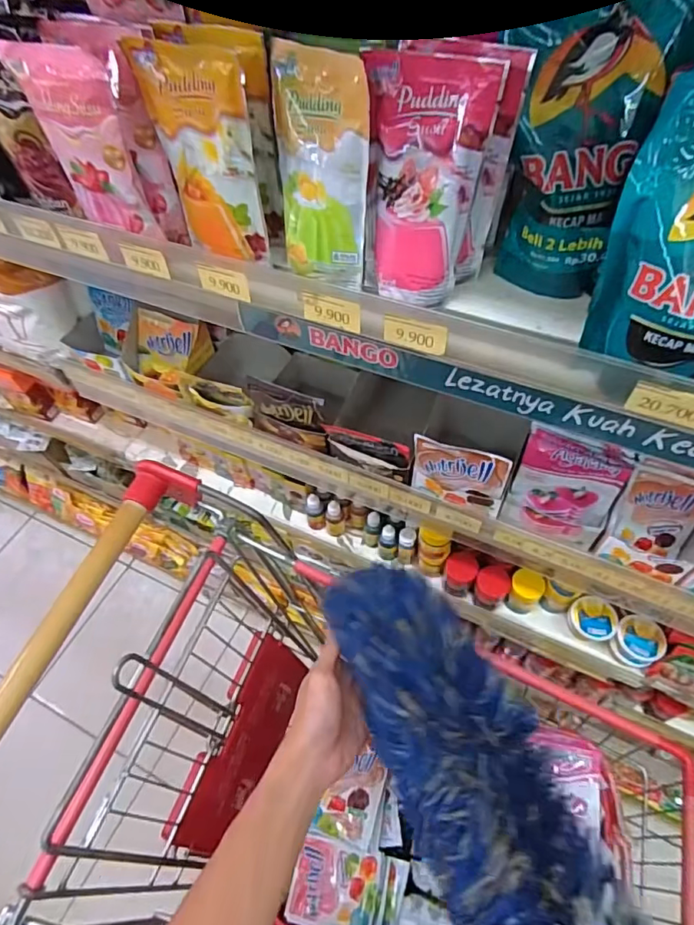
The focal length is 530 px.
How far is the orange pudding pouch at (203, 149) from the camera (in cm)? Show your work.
Endpoints: (175, 42), (253, 261)
True size ~ 18.6 cm
Size in the image = sqrt((253 - 175)**2 + (261 - 42)**2) = 232 px
Depth = focal length * true size / size in the image = 530 * 18.6 / 232 = 42.5 cm
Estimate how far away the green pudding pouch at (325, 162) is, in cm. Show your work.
Endpoints: (317, 47), (332, 282)
True size ~ 18.3 cm
Size in the image = sqrt((332 - 317)**2 + (282 - 47)**2) = 235 px
Depth = focal length * true size / size in the image = 530 * 18.3 / 235 = 41.3 cm
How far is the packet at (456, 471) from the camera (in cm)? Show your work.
Endpoints: (413, 459), (505, 489)
True size ~ 10.1 cm
Size in the image = sqrt((505 - 413)**2 + (489 - 459)**2) = 97 px
Depth = focal length * true size / size in the image = 530 * 10.1 / 97 = 55.2 cm
